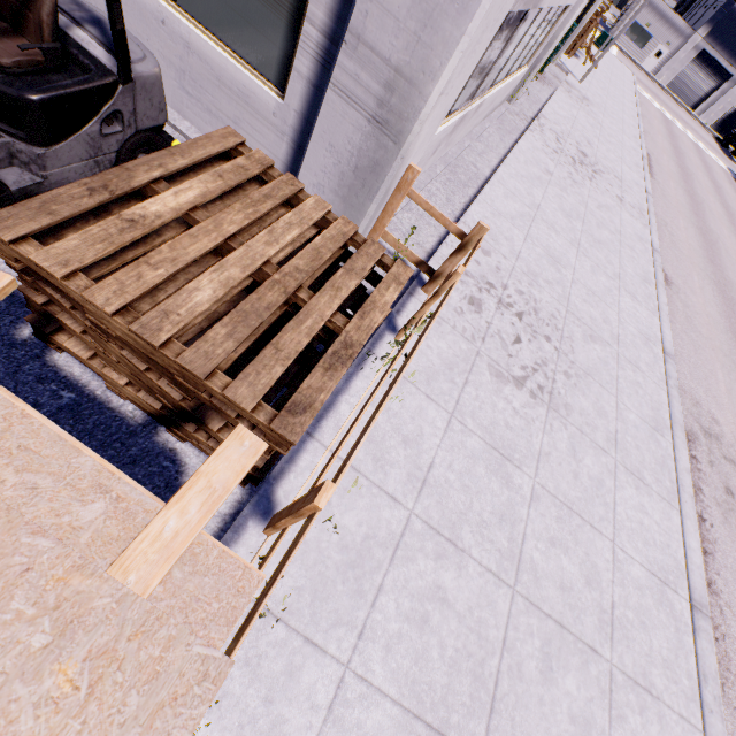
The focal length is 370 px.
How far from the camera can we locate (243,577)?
48.8 inches

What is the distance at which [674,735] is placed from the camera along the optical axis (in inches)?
138

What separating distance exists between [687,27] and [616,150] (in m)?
51.3

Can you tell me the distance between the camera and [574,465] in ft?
15.5

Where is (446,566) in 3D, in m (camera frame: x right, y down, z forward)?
(0.71, 1.78, 3.31)

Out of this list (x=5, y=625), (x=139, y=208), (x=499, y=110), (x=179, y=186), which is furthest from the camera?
(x=499, y=110)

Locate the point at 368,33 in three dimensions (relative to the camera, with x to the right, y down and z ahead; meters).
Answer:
(0.00, -2.81, 3.10)

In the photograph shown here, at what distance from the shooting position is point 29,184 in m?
2.96

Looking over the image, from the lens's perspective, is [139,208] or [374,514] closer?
[139,208]

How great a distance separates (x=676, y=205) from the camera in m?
16.6

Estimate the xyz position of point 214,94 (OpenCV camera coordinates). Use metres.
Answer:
(-1.80, -3.19, 4.30)

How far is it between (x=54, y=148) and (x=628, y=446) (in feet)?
24.5

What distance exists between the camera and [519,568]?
363cm

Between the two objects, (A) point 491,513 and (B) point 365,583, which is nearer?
(B) point 365,583

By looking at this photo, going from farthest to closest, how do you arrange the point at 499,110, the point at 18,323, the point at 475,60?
the point at 499,110, the point at 475,60, the point at 18,323

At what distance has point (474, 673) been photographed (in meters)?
2.98

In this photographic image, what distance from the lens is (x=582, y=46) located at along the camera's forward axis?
21.4 metres

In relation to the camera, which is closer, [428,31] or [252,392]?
[252,392]

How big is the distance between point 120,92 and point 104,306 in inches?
96.4

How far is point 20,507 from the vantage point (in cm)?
108

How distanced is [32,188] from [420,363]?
12.8 ft

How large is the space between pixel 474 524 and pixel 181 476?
107 inches

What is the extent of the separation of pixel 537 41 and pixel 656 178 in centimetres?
1212
